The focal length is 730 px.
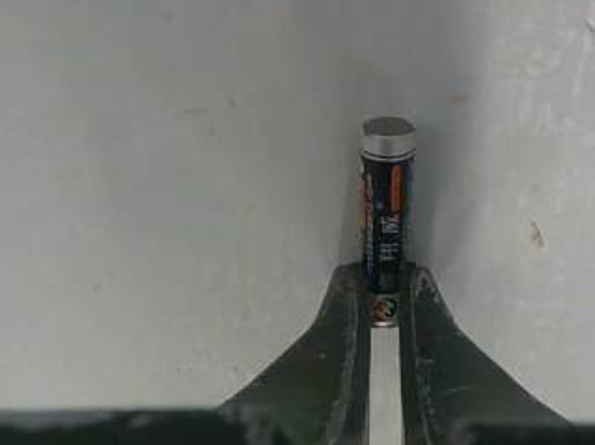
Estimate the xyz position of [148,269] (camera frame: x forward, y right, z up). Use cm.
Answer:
(15.7, -3.0, -1.0)

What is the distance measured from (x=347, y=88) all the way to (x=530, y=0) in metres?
0.035

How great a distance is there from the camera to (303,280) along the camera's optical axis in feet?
0.501

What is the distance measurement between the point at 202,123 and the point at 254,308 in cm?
4.3

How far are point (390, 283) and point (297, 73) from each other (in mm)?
42

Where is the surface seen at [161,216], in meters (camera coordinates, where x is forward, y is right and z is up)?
(0.150, -0.027, 0.001)

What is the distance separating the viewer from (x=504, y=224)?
13.9 cm

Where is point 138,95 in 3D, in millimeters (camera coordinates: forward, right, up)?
(137, -28, 23)

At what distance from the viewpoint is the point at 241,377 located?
16.8 cm

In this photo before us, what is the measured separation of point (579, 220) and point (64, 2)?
10.2 centimetres

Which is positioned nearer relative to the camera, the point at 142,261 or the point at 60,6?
the point at 60,6

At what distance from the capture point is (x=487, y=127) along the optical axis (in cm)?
12.9

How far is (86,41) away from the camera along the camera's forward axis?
0.133 m

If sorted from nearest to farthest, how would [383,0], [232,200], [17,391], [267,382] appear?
[267,382], [383,0], [232,200], [17,391]

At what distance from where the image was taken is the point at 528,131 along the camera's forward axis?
129mm

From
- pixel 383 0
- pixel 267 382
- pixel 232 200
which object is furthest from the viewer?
pixel 232 200

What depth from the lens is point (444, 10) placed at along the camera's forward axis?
0.394 feet

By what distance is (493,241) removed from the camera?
0.463ft

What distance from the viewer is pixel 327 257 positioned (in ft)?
0.489

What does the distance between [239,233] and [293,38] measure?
0.138 feet

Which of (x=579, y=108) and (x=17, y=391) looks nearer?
(x=579, y=108)

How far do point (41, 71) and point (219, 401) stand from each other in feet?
0.270
